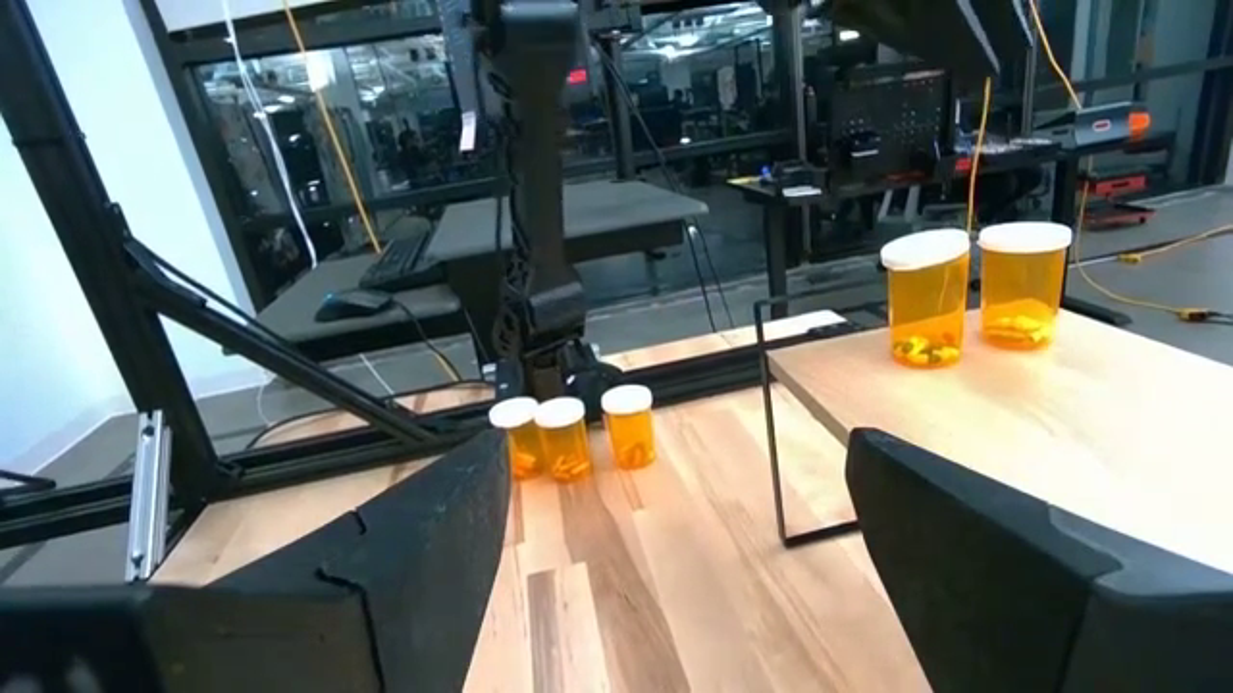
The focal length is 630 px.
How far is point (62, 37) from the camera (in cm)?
260.9
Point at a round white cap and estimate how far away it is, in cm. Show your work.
Position in the image: (627, 401)
Edges: (602, 400), (652, 400)
Apparent size = 652 − 602 = 50 px
True size ≈ 4.6 cm
Depth = focal length × true size ÷ apparent size = 630 × 4.6 ÷ 50 = 58.0 cm
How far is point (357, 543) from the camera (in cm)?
6.5
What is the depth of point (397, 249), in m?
1.30
